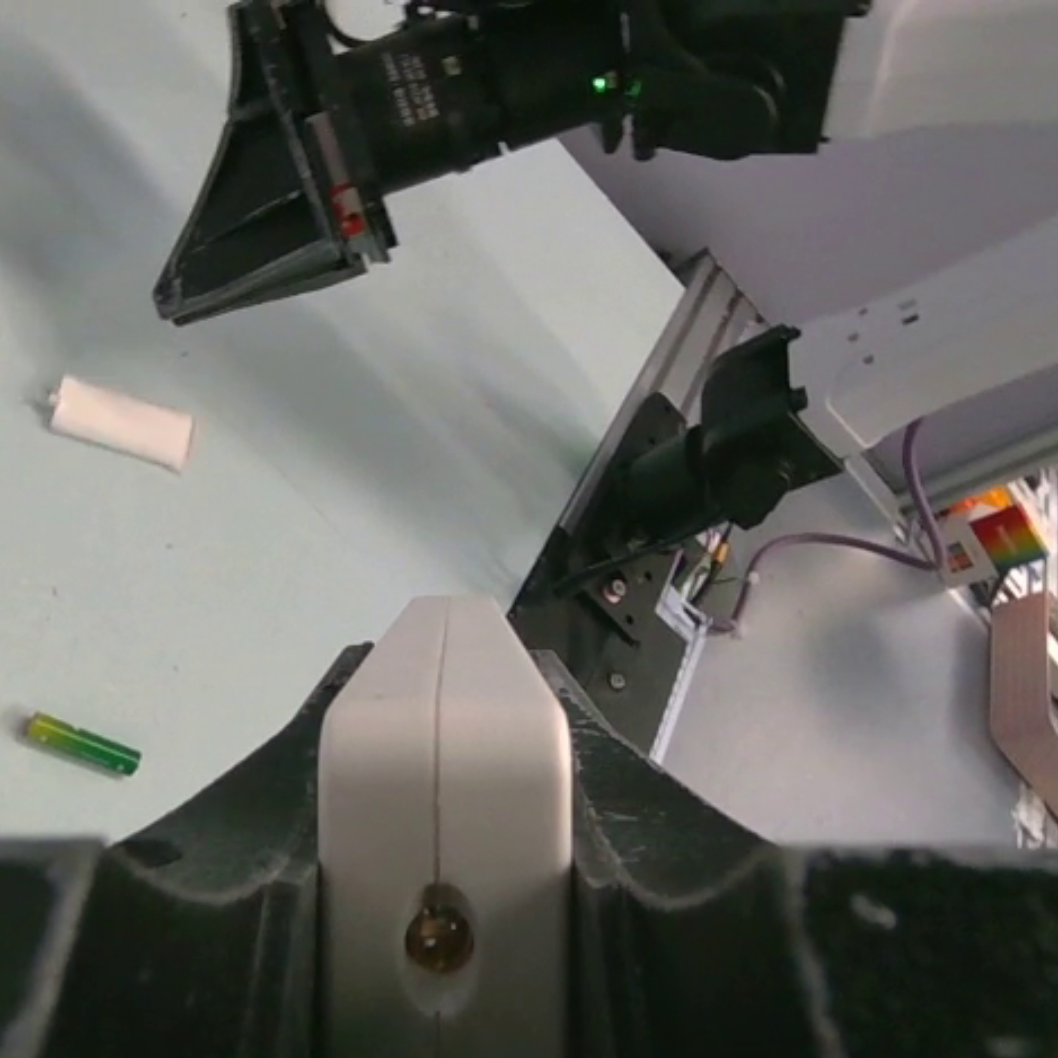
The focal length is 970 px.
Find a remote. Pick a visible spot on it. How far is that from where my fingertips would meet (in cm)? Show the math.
Where the fingertips would meet: at (457, 667), depth ≈ 14.9 cm
Remote: at (445, 700), depth ≈ 7.2 cm
Forward = object depth − fingertip depth = 7.2 − 14.9 = -7.7 cm
Right of the fingertips ≈ 0.0 cm
Down from the fingertips ≈ -0.7 cm
Distance = √(forward² + right² + down²) = √((-7.7)² + 0.0² + (-0.7)²) = 7.7 cm
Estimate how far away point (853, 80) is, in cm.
35.1
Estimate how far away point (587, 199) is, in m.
0.758
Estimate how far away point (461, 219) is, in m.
0.649
